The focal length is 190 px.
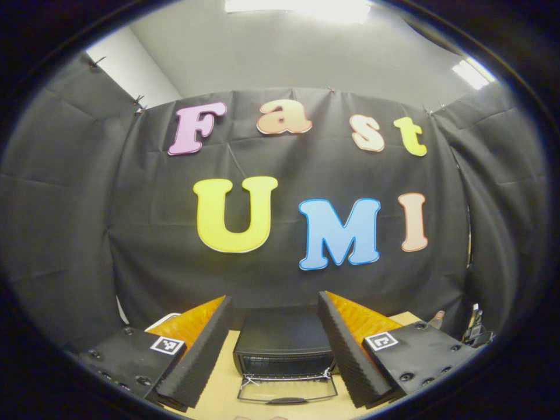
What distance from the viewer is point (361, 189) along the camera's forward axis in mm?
765

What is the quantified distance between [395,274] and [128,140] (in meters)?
1.636

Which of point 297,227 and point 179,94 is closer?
point 297,227

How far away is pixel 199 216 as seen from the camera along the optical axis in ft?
2.351

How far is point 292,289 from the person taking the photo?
693 millimetres

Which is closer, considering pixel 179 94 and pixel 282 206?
pixel 282 206

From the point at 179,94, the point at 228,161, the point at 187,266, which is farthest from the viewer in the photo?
the point at 179,94

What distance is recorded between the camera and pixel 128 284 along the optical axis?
25.34 inches

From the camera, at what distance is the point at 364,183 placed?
30.27 inches

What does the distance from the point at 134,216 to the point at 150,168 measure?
28.6 centimetres

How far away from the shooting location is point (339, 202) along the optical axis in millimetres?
756

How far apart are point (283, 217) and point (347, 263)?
349mm

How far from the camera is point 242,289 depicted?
683 millimetres

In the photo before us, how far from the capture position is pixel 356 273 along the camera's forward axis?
0.707m

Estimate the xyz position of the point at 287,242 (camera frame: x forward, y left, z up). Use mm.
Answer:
(722, -32, -147)

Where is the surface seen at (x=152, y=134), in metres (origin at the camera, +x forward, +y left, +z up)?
(0.773, 0.694, 0.480)

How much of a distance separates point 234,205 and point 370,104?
96.8 cm

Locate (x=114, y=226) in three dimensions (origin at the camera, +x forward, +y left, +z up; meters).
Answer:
(0.669, 0.838, -0.091)

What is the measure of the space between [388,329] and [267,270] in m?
0.663

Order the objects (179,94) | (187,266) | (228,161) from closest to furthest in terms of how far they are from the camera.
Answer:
(187,266) → (228,161) → (179,94)

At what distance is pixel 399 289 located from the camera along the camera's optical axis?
0.691m

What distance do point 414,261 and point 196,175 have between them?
1.129 metres

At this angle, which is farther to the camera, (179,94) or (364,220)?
(179,94)
